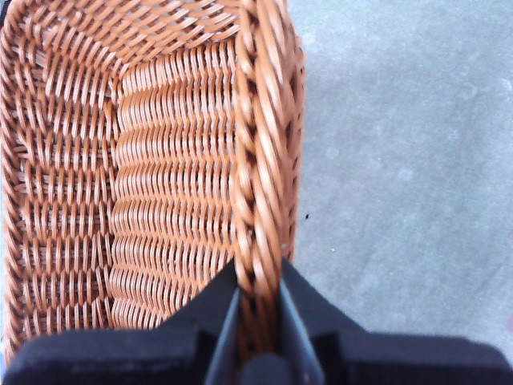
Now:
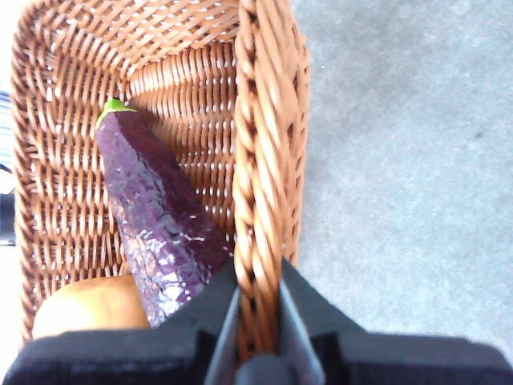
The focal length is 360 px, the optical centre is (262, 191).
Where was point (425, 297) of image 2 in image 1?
hidden
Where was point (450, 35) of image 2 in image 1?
hidden
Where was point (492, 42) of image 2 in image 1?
hidden
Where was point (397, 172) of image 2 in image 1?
hidden
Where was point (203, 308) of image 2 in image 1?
on the gripper
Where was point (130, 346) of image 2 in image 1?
on the gripper
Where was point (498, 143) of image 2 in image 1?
hidden
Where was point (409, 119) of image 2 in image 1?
hidden
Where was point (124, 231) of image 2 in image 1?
moved
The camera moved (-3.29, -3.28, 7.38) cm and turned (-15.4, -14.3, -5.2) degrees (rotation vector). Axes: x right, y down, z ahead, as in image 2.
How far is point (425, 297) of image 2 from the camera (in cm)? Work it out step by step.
Match in image 1: hidden, so can't triangulate
Depth: about 22.5 cm
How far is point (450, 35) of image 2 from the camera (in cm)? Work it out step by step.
Match in image 1: hidden, so can't triangulate
Depth: about 22.9 cm
